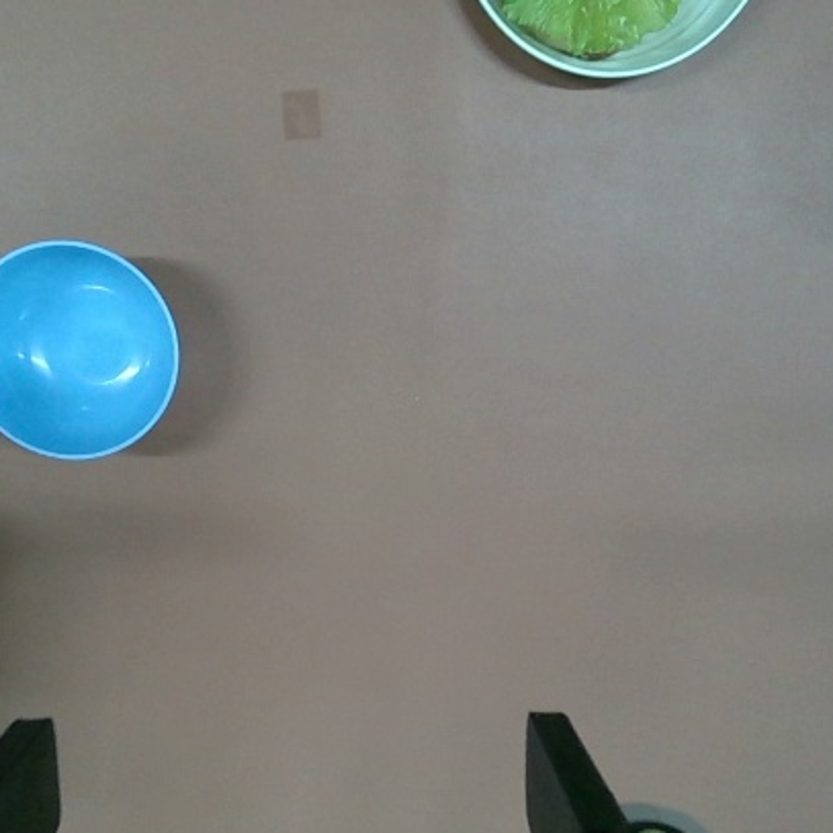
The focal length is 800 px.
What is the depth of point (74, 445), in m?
0.504
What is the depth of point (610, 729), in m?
0.603
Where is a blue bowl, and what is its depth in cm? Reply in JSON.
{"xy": [68, 348], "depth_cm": 52.7}
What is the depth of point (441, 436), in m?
0.555
